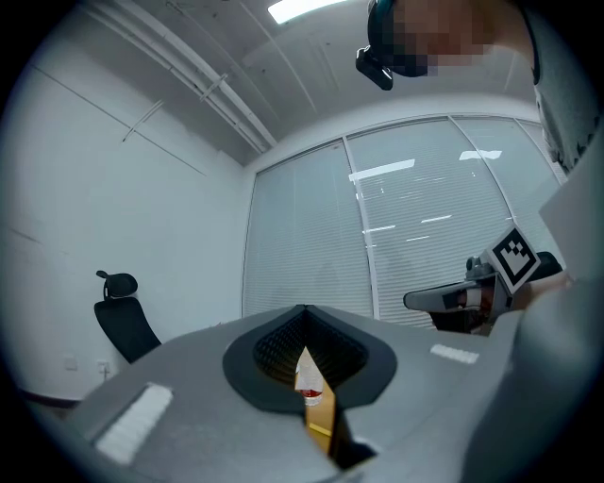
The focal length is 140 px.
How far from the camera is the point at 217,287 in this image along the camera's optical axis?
118.5 centimetres

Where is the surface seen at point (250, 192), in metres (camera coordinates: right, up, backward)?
(-0.574, 0.520, -1.466)

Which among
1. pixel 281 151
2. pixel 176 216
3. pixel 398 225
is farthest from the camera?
pixel 281 151

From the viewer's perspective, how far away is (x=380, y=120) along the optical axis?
3.290ft

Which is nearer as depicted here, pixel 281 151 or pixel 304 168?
pixel 304 168

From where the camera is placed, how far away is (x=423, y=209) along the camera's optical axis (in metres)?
0.72

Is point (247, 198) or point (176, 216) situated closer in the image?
point (176, 216)

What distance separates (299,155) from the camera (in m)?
1.32

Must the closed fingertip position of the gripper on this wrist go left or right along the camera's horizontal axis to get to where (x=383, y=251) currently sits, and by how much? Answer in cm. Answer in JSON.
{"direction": "right", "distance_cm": 46.9}

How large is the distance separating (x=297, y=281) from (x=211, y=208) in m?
1.10

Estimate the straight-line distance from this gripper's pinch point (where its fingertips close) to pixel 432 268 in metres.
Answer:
0.89

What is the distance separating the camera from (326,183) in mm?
1097

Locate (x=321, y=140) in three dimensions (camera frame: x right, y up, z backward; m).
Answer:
(0.182, 0.997, -1.238)

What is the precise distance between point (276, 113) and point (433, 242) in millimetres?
2229

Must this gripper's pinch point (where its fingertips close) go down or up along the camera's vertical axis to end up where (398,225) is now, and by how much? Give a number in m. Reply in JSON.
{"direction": "up", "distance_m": 0.141}

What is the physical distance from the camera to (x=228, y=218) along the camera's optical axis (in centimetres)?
143.3

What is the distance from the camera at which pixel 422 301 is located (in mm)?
149

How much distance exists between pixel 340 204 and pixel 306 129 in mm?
1110

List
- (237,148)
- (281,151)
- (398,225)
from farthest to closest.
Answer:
1. (237,148)
2. (281,151)
3. (398,225)

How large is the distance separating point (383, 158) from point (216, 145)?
1.77 m

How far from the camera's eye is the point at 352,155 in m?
1.05

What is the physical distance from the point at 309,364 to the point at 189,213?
1.39 metres

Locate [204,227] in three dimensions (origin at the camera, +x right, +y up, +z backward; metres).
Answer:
(-0.917, 0.116, -1.170)

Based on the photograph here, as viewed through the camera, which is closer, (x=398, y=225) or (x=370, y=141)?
(x=398, y=225)

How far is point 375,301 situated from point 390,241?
0.36 metres

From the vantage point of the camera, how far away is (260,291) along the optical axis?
3.594 feet

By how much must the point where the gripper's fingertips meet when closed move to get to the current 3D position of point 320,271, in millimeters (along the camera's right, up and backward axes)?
(107, -152, -817)
